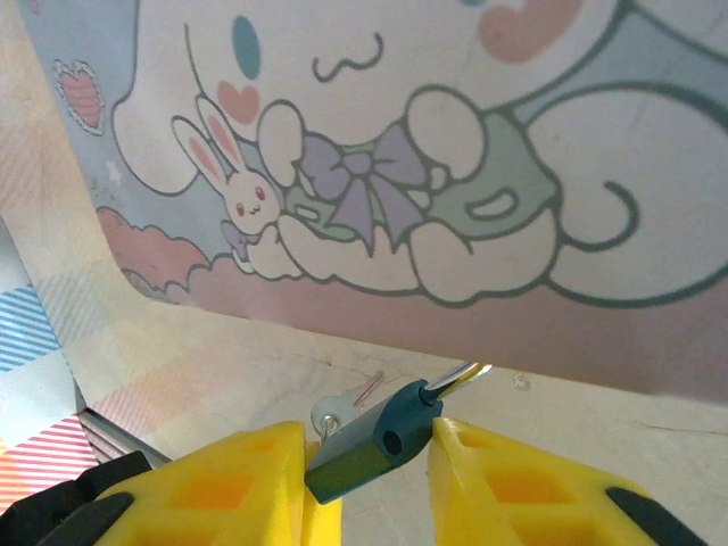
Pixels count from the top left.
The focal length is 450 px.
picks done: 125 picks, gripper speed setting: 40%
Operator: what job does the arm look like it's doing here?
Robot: gripping or moving a small padlock
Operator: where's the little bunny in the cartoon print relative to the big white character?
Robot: next to it, on the left
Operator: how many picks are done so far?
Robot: 125 picks are done so far.
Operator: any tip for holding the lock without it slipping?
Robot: grip the flat sides of its body
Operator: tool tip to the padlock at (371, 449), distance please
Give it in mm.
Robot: 7 mm.
